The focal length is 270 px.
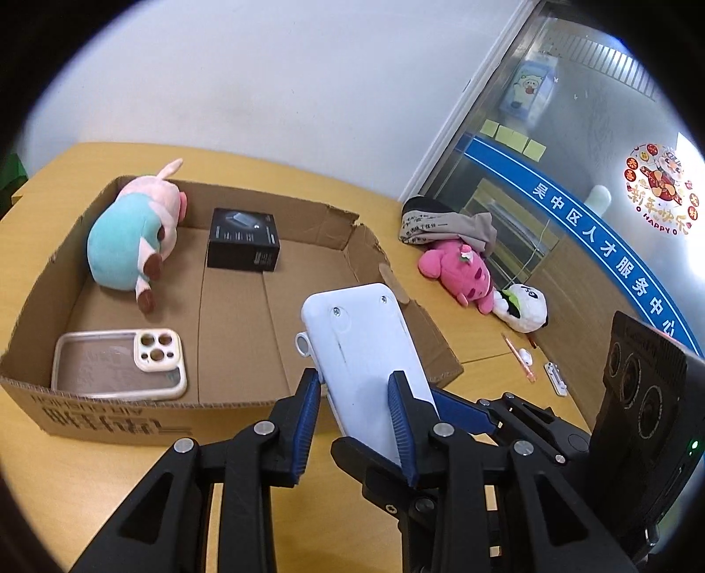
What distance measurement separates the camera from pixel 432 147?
96.7cm

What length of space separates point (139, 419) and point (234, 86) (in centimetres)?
87.1

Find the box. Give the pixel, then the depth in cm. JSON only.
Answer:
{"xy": [246, 318], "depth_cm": 30.8}

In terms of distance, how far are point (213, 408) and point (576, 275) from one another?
3.065 ft

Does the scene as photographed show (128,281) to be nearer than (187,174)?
Yes

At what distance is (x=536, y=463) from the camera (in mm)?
56

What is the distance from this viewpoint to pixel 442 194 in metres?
1.11

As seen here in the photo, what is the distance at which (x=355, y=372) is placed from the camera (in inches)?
4.75

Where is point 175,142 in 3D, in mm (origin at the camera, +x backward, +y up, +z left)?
(-600, 507, 567)

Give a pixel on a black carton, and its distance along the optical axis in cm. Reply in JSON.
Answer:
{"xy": [243, 244], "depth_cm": 33.3}

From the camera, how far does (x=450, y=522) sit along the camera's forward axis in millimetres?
43

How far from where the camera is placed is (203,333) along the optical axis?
0.26m

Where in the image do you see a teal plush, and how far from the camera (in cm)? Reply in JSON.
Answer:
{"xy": [128, 237], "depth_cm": 19.1}

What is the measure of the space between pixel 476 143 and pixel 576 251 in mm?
627

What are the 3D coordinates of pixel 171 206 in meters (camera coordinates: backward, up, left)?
(-0.259, 0.118, 0.224)

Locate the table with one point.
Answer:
(110, 485)

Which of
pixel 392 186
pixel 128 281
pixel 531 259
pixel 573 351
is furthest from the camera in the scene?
pixel 392 186

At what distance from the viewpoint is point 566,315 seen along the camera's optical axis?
660mm

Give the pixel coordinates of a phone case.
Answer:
(118,361)

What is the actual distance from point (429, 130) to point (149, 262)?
3.548ft

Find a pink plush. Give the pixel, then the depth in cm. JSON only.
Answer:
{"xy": [458, 269], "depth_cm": 60.0}

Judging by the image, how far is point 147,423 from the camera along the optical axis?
0.13m

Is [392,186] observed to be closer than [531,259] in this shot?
No
